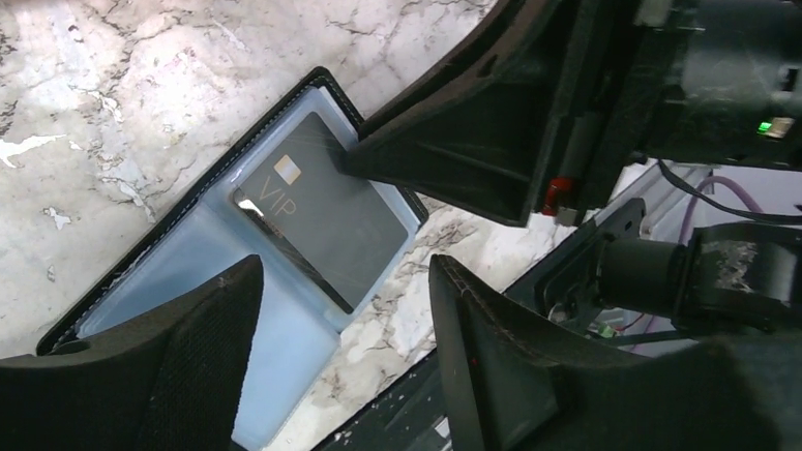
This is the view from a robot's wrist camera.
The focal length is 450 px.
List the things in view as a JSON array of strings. ["dark grey VIP card", "pale blue-grey holder with black edge", "marble-patterned surface", "black gripper fingers", "black robot arm parts", "cables"]
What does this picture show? A black robot gripper reaches toward a dark grey card marked VIP in a pale blue-grey holder with a black edge, on a marble-patterned surface, with the camera's own black gripper fingers in the foreground.
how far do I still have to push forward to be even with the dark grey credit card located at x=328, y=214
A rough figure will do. About 5 cm.
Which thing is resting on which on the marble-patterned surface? The dark grey card is resting on one end of the pale blue-grey holder.
